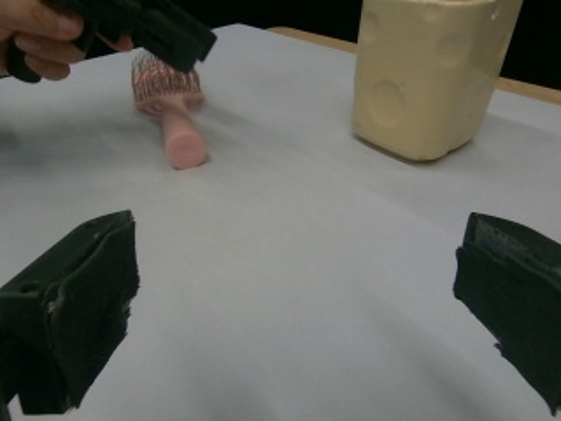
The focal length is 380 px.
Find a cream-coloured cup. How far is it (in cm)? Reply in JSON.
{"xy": [433, 42], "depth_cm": 22.9}
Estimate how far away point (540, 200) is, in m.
0.243
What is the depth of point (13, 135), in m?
0.365
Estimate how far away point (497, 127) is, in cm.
32.5
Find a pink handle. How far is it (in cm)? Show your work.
Location: (186, 148)
Endpoints: (164, 133), (197, 129)
Apparent span = √((197 − 164)² + (133 − 129)²) = 33 px
True span ≈ 2.6 cm
Depth = focal length × true span / apparent span = 380 × 2.6 / 33 = 29.9 cm
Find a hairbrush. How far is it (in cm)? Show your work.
Location: (169, 95)
Endpoints: (144, 113), (201, 103)
Apparent span = √((201 − 144)² + (113 − 103)²) = 58 px
True span ≈ 5.8 cm
Depth = focal length × true span / apparent span = 380 × 5.8 / 58 = 38.0 cm
